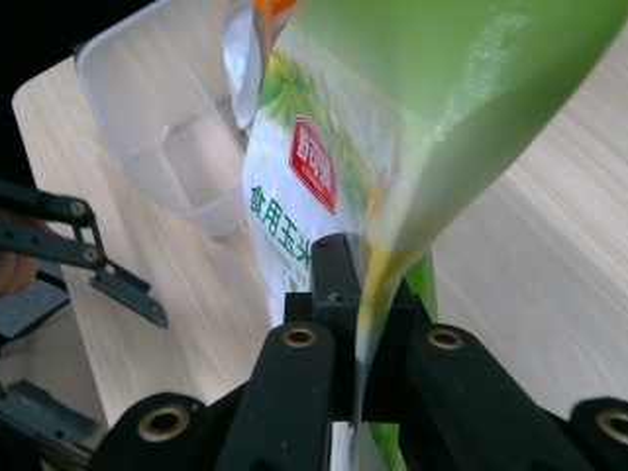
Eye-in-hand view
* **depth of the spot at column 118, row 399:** 27.2 cm.
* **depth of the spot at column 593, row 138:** 28.8 cm.
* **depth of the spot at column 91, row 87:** 27.4 cm.
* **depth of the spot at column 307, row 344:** 7.0 cm.
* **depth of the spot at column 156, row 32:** 30.2 cm.
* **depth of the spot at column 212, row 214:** 27.1 cm.
